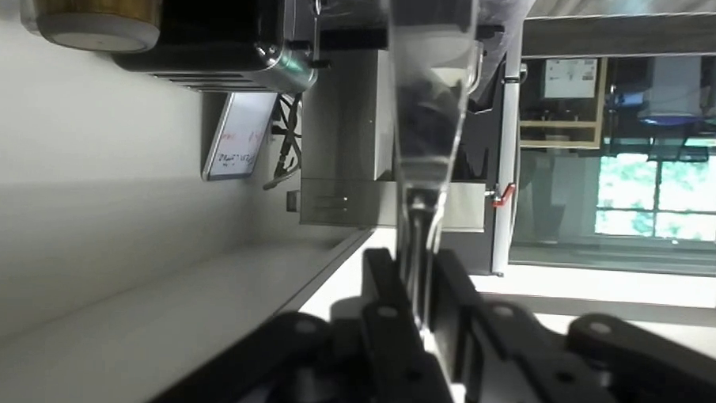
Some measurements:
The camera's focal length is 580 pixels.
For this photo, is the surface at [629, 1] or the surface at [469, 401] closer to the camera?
For the surface at [629, 1] versus the surface at [469, 401], closer to the camera is the surface at [469, 401].

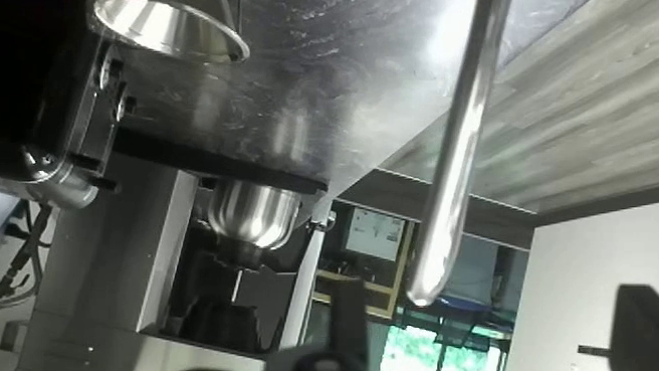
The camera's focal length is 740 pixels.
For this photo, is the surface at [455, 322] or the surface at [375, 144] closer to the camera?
For the surface at [455, 322] versus the surface at [375, 144], closer to the camera is the surface at [375, 144].

